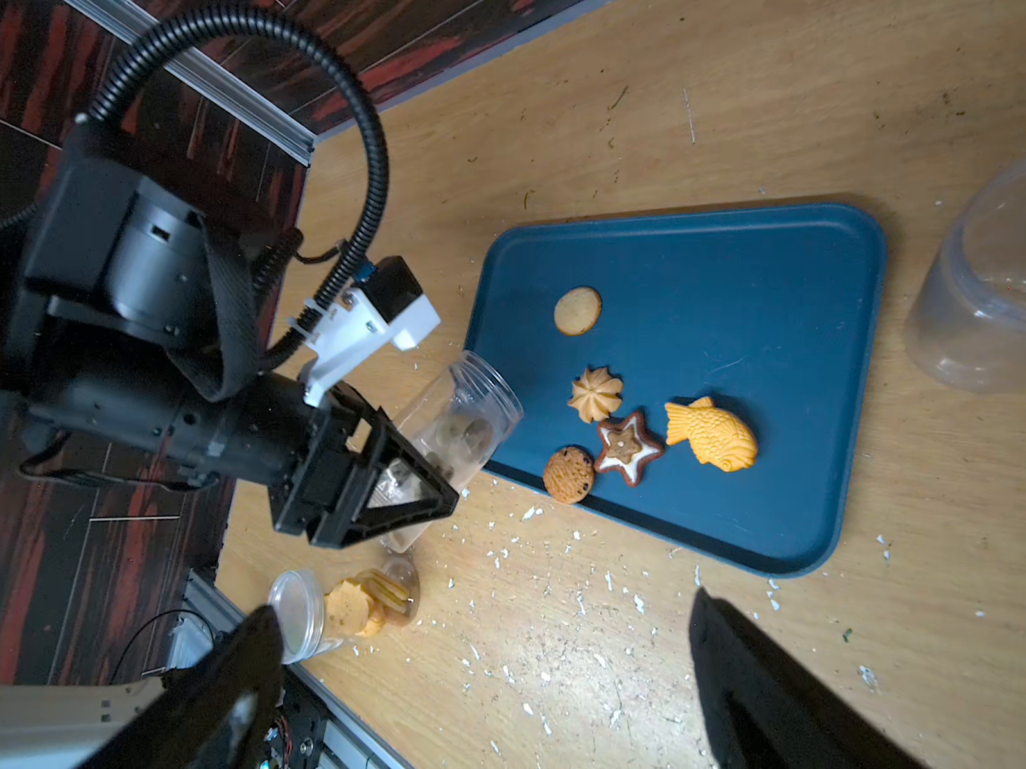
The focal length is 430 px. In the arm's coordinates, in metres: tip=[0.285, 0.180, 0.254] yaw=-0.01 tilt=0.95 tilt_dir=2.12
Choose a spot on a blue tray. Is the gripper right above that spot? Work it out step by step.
Blue tray: at (725, 299)
Where the gripper would land: (706, 557)
Error right in the picture ~ 0.034 m
Error up in the picture ~ 0.161 m
Picture right, in the arm's axes = (cos(yaw), sin(yaw)) = (cos(-0.01), sin(-0.01)) = (1.000, -0.010)
Picture up, in the arm's axes = (-sin(yaw), cos(yaw)) = (0.010, 1.000)
Move = error right * picture right + error up * picture up = 0.034 * (1.000, -0.010) + 0.161 * (0.010, 1.000) = (0.036, 0.161) m
Target = tip + move = (0.285, 0.180) + (0.036, 0.161) = (0.321, 0.341) m
Distance to move = sqrt(0.036**2 + 0.161**2) = 0.165 m
Lined up (within 0.02 m)? 0.165 >= 0.02, so no
